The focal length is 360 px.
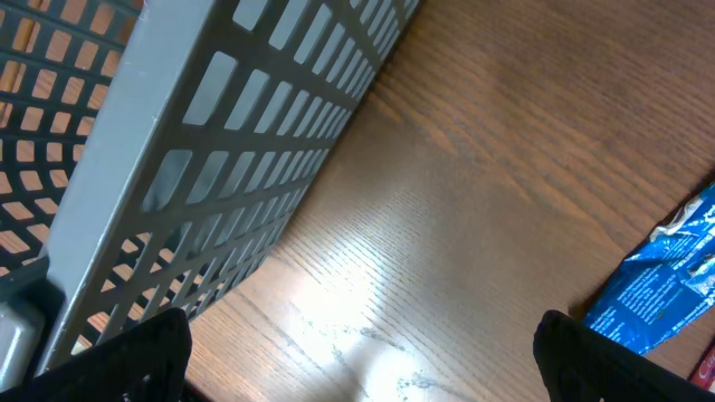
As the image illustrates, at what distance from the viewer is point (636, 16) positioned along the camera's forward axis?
0.926 feet

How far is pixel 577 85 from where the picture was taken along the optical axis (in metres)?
0.297

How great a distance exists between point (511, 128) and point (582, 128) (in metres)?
0.056

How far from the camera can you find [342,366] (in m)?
0.374

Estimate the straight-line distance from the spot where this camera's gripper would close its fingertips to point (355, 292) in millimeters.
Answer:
274

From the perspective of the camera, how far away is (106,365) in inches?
2.72

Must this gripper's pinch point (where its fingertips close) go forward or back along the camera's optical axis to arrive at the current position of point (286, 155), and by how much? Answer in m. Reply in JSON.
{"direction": "forward", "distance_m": 0.130}

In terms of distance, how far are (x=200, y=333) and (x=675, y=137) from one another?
495 millimetres

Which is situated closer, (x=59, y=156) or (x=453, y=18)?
(x=453, y=18)

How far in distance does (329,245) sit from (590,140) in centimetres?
25.1

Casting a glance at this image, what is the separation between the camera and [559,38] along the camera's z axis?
29.8cm

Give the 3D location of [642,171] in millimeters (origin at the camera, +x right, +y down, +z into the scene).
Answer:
(228, -25, 290)

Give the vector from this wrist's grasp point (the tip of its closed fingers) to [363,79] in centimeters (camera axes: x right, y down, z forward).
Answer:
(0.3, -12.9, 18.9)

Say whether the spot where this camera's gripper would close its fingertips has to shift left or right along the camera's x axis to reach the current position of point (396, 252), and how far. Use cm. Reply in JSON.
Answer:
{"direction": "right", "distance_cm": 3.5}

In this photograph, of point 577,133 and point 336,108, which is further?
point 577,133

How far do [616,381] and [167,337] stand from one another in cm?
9.8

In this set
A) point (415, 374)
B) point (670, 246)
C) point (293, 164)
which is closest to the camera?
point (293, 164)

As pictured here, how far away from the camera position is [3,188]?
323 mm

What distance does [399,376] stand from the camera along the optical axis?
359mm

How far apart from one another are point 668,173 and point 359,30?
0.886 ft

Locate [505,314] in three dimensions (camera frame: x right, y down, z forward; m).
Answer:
(0.131, 0.102, 0.328)

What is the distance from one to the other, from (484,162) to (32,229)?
15.49 inches

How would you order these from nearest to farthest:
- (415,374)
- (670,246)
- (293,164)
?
(293,164) → (670,246) → (415,374)

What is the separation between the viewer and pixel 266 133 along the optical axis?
172 millimetres

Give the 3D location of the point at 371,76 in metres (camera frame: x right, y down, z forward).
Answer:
(0.009, -0.105, 0.304)

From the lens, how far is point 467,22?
315 mm

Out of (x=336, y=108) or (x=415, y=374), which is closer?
(x=336, y=108)
